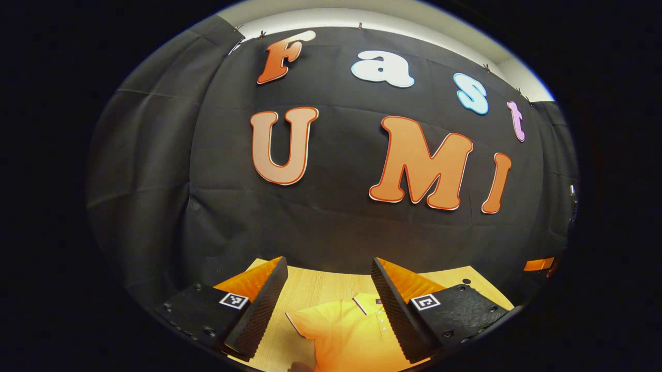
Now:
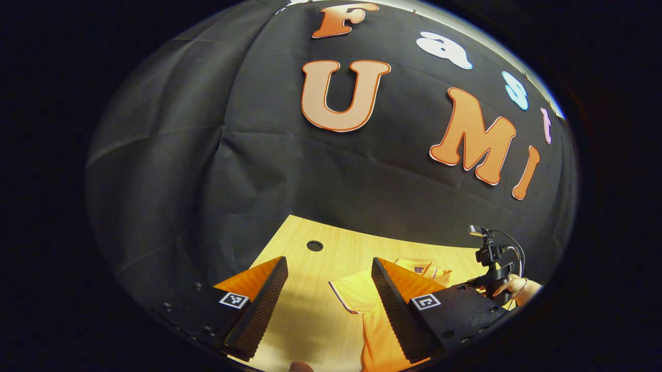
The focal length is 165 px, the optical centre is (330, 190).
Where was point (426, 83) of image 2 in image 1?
[359, 122]
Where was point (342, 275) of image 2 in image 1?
[298, 308]
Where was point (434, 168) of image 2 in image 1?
[378, 207]
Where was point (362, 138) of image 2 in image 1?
[304, 189]
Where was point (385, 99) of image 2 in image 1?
[318, 147]
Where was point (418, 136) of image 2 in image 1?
[355, 179]
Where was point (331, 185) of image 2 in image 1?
[286, 232]
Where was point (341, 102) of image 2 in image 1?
[282, 155]
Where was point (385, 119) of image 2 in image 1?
[321, 167]
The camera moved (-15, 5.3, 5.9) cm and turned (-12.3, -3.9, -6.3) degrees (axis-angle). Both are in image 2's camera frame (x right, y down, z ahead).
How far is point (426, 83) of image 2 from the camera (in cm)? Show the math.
In image 1: (359, 122)
Lens distortion: too large to triangulate
Estimated depth ≈ 35.3 cm
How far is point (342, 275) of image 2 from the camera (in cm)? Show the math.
In image 1: (298, 308)
Lens distortion: too large to triangulate
Estimated depth ≈ 42.1 cm
